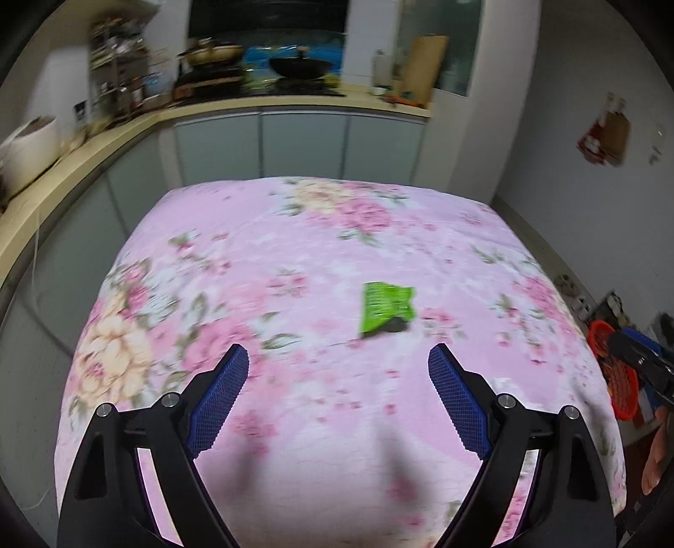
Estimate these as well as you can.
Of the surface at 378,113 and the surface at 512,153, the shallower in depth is the surface at 378,113.
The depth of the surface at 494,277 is twelve inches.
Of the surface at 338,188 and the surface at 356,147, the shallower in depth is the surface at 338,188.
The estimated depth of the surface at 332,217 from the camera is fourteen inches.
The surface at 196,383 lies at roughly three inches from the camera.
